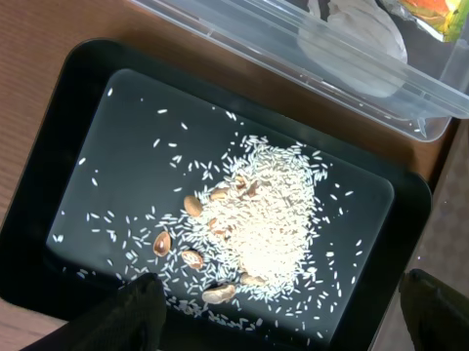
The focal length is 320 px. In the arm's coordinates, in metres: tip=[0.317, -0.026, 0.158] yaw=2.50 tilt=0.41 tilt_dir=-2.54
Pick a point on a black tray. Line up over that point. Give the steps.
Black tray: pixel (33, 282)
Spot straight below the gripper: (250, 203)
Gap right in the picture ≈ -0.161 m
Gap up in the picture ≈ -0.057 m
Picture right, in the arm's axes = (cos(yaw), sin(yaw)) = (cos(2.50), sin(2.50)) = (-0.801, 0.598)
Picture up, in the arm's axes = (-sin(yaw), cos(yaw)) = (-0.598, -0.801)
Move = gap right × picture right + gap up × picture up = -0.161 × (-0.801, 0.598) + (-0.057) × (-0.598, -0.801) = (0.163, -0.051) m
Goal = tip + move = (0.317, -0.026) + (0.163, -0.051) = (0.480, -0.077) m
Distance to move = √(0.163² + (-0.051)²) = 0.171 m
Lined up before moving (within 0.02 m)? 0.171 ≥ 0.02, so no
